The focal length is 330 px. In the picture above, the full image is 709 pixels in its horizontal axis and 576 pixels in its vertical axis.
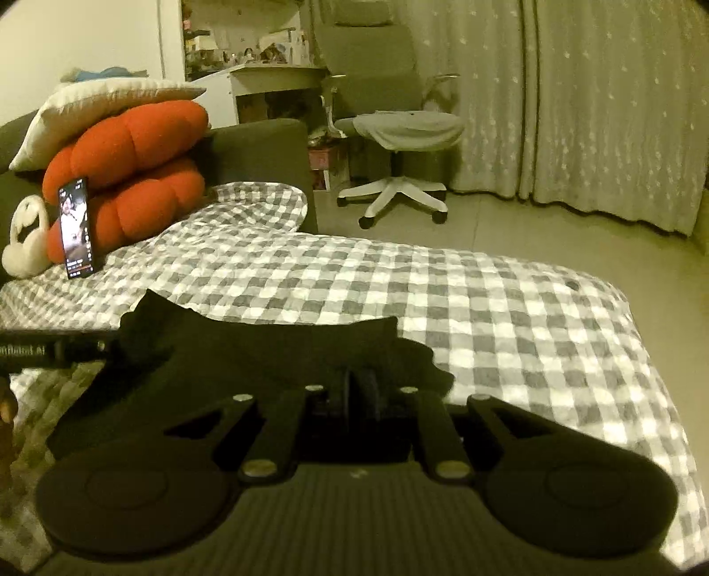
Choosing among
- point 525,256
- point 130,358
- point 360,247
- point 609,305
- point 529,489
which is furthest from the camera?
point 525,256

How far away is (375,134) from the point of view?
1.088 m

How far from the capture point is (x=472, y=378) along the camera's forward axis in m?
0.191

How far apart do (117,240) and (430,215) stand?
1.252m

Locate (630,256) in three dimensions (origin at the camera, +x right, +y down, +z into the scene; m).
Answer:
(1.240, -0.172, 1.093)

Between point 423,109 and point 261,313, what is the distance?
1584 millimetres

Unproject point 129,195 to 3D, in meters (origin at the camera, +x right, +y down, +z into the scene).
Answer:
(-0.375, -0.163, 0.430)

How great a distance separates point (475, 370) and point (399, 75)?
1530mm

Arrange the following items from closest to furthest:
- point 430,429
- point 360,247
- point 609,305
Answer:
point 430,429 → point 609,305 → point 360,247

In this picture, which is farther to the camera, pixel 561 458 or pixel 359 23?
pixel 359 23

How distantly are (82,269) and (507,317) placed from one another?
0.563 metres

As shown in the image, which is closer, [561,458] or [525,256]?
[561,458]

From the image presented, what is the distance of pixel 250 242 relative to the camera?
39.4 cm

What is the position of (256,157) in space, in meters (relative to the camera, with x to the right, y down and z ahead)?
(-0.197, -0.269, 0.586)

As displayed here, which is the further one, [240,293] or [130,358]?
[240,293]

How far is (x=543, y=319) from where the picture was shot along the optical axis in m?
0.228

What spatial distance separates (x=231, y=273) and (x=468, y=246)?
103.1 cm

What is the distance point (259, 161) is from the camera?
1.931ft

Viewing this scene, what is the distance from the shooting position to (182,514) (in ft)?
0.132

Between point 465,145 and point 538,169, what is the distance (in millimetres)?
396

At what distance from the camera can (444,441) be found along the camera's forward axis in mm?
64

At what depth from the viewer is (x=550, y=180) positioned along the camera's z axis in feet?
4.525

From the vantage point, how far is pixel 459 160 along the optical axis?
1545mm
